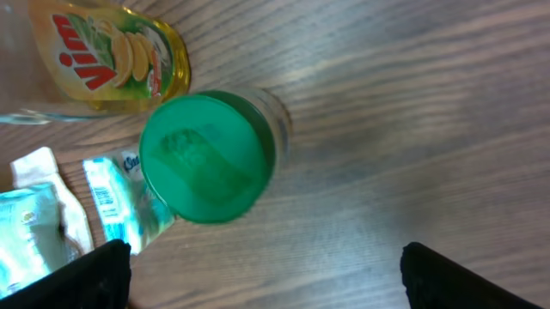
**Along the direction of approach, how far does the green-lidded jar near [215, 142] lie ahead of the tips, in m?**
0.047

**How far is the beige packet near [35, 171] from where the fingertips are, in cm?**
28.0

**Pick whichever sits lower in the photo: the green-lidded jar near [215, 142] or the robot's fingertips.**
the robot's fingertips

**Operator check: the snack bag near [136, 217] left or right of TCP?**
left

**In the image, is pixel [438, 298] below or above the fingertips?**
below

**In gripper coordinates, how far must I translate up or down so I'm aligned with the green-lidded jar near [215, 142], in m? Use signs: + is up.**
0.022

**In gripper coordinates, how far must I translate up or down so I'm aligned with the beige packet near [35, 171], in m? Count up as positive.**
-0.053

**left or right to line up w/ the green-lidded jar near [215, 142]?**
left

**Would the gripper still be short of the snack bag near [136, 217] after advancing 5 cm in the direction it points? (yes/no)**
yes

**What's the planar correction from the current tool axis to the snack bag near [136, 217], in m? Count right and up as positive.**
-0.098, -0.053

